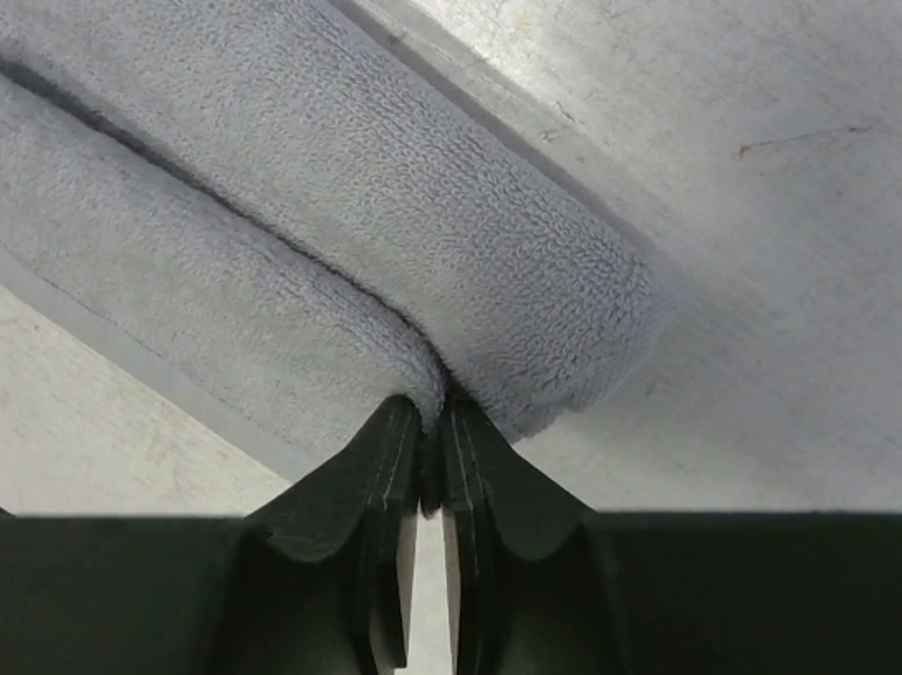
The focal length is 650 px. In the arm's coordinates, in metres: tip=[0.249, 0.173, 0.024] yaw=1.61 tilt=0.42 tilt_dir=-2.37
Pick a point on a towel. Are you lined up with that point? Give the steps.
Towel: pixel (179, 37)
Spot straight below the gripper: (419, 402)
Gap right in the image: about -0.049 m
Gap up in the image: about 0.076 m
Image right, in the arm's axes = (cos(yaw), sin(yaw)) = (cos(1.61), sin(1.61)) = (-0.039, 0.999)
Image up, in the arm's axes = (-sin(yaw), cos(yaw)) = (-0.999, -0.039)
Move = gap right * image right + gap up * image up = -0.049 * (-0.039, 0.999) + 0.076 * (-0.999, -0.039) = (-0.074, -0.052) m
Goal = tip + move = (0.249, 0.173) + (-0.074, -0.052) = (0.175, 0.121) m
Distance to move = sqrt((-0.074)^2 + (-0.052)^2) = 0.090 m
Lined up (within 0.02 m)? 0.090 >= 0.02, so no
